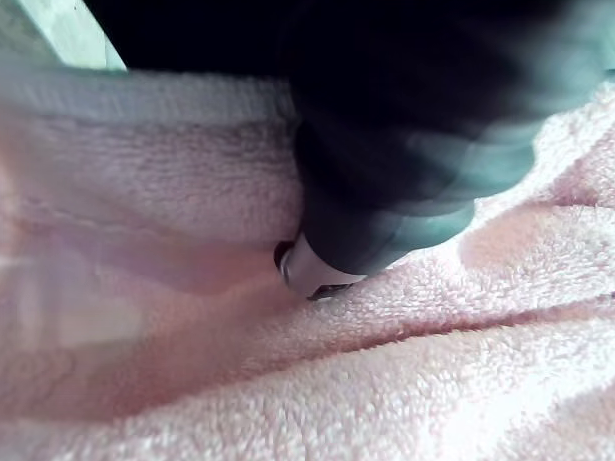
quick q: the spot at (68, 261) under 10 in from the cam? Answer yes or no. yes
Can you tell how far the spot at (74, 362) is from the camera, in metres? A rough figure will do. 0.13 m
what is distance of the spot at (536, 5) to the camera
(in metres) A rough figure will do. 0.05 m
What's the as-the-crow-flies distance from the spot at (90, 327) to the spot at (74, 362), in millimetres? 16 mm
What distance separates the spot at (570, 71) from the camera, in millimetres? 58 mm
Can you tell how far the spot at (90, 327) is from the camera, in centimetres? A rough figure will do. 14 cm
